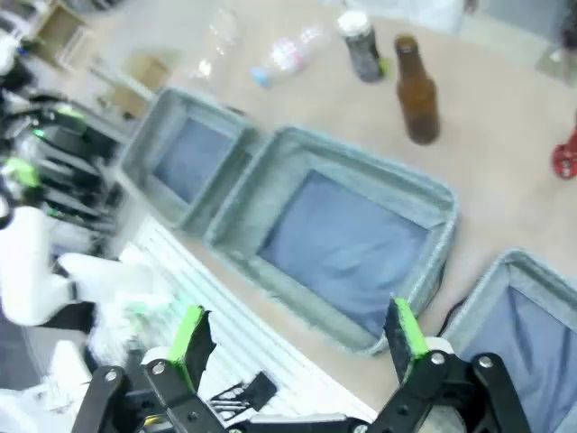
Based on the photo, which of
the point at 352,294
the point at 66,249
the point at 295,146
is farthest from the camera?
the point at 66,249

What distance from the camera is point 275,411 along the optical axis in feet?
1.939

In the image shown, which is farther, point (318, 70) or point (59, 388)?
point (59, 388)

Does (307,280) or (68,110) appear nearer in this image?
(68,110)

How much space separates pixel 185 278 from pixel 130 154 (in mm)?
324

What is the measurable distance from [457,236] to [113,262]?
2.480ft

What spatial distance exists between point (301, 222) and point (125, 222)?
202.1cm

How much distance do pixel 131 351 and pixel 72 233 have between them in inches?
65.04

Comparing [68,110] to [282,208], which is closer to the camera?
[68,110]

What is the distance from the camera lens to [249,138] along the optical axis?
53.9 centimetres

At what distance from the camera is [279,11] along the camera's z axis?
0.665 metres

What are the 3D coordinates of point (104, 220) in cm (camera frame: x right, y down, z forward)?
(-136.0, -2.6, 215.2)

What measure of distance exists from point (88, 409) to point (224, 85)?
2.311 feet

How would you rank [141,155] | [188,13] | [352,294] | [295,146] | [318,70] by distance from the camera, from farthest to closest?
[188,13] > [141,155] > [318,70] > [295,146] > [352,294]

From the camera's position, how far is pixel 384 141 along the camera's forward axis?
19.12 inches

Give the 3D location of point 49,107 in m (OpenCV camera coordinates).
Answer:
(-0.280, -0.136, 0.292)

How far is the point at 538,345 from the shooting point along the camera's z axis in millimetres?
315

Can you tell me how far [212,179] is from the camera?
1.692 feet

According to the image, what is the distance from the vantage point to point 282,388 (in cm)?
59.2

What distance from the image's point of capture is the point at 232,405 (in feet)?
1.788

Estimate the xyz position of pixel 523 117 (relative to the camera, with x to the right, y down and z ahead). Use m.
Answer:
(0.359, -0.163, 0.392)

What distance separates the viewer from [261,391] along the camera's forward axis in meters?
0.572

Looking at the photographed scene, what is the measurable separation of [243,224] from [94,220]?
2081 mm
